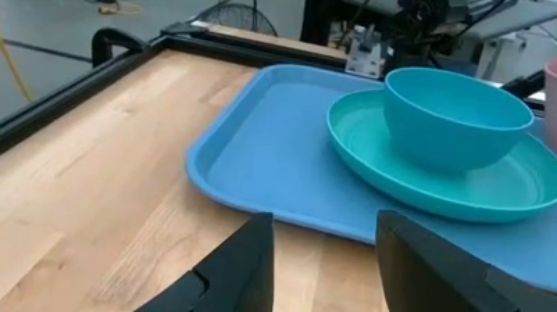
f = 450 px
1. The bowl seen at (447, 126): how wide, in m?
0.132 m
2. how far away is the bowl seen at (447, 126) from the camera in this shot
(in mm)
413 mm
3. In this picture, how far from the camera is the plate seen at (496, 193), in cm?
45.7 cm
